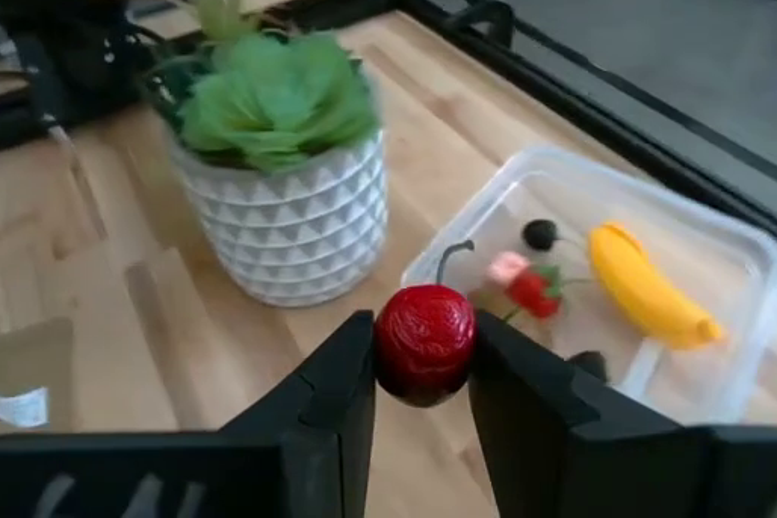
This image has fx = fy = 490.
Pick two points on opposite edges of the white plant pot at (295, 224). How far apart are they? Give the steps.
True size ≈ 11.7 cm
Edges: (201, 224), (385, 217)
Size in the image = √((385 - 201)² + (224 - 217)²) = 184 px
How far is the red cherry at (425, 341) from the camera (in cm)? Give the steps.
True size ≈ 2.3 cm
Edges: (425, 286), (425, 405)
Size in the image = 405 - 286 = 119 px
Depth = focal length × true size / size in the image = 490 × 2.3 / 119 = 9.5 cm
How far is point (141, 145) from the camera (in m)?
0.47
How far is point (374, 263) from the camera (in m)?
0.36
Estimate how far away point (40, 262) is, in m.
0.38
